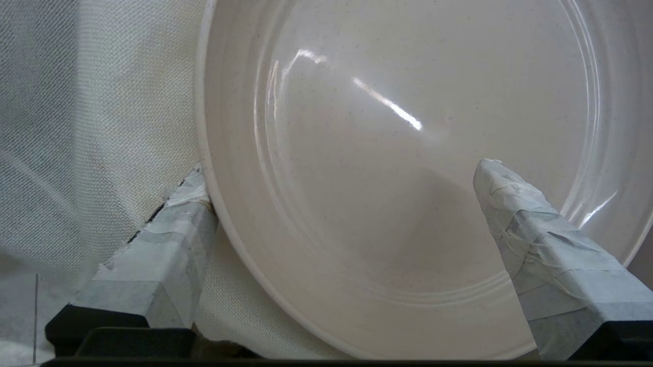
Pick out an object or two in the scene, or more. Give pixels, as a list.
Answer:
- plate [397,153]
- white cloth [76,127]

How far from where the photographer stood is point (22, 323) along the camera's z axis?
0.507 meters
